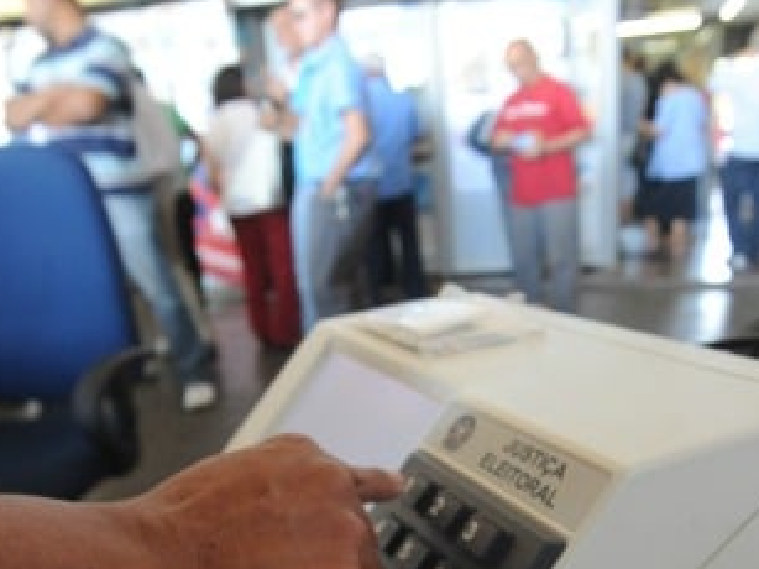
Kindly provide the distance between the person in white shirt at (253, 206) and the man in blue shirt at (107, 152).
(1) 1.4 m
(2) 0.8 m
1
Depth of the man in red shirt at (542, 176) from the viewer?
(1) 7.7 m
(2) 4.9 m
2
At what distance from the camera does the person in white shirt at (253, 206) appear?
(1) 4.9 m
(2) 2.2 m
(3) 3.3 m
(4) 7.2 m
1
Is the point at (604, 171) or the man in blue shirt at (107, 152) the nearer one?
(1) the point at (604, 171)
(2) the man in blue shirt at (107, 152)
2
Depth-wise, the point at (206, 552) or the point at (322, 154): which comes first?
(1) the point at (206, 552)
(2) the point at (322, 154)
1
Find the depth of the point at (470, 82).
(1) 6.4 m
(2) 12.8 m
1
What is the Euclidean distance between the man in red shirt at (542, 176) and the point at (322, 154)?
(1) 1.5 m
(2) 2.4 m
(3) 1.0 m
1
